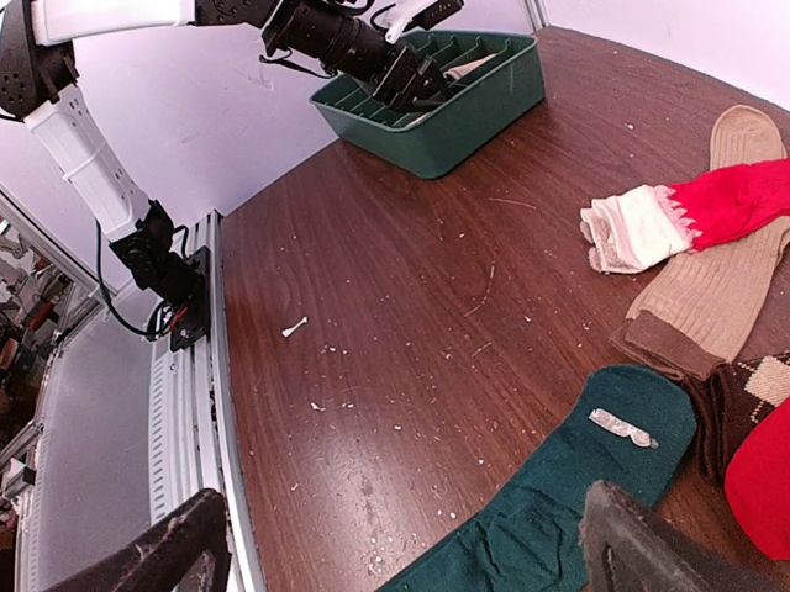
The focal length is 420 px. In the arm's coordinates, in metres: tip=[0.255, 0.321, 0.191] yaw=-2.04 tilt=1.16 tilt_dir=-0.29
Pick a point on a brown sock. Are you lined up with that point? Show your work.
Brown sock: pixel (689, 323)
Where the gripper would land if lowered straight down: (517, 555)
Error right in the picture ≈ 0.146 m
Error up in the picture ≈ 0.122 m
Picture right, in the arm's axes = (cos(yaw), sin(yaw)) = (cos(-2.04), sin(-2.04)) = (-0.452, -0.892)
Picture up, in the arm's axes = (-sin(yaw), cos(yaw)) = (0.892, -0.452)
Move = error right · picture right + error up · picture up = 0.146 · (-0.452, -0.892) + 0.122 · (0.892, -0.452) = (0.043, -0.185) m
Target = tip + move = (0.255, 0.321) + (0.043, -0.185) = (0.298, 0.136) m
Length of the move = √(0.043² + (-0.185)²) = 0.190 m
Lined up (within 0.02 m)? 0.190 ≥ 0.02, so no
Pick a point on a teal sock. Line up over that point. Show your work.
Teal sock: pixel (520, 545)
Where the gripper would land if lowered straight down: (517, 555)
Error right in the picture ≈ 0.002 m
Error up in the picture ≈ 0.005 m
Picture right, in the arm's axes = (cos(yaw), sin(yaw)) = (cos(-2.04), sin(-2.04)) = (-0.452, -0.892)
Picture up, in the arm's axes = (-sin(yaw), cos(yaw)) = (0.892, -0.452)
Move = error right · picture right + error up · picture up = 0.002 · (-0.452, -0.892) + 0.005 · (0.892, -0.452) = (0.004, -0.004) m
Target = tip + move = (0.255, 0.321) + (0.004, -0.004) = (0.259, 0.317) m
Length of the move = √(0.004² + (-0.004)²) = 0.006 m
Lined up before the move (within 0.02 m)? 0.006 < 0.02, so yes
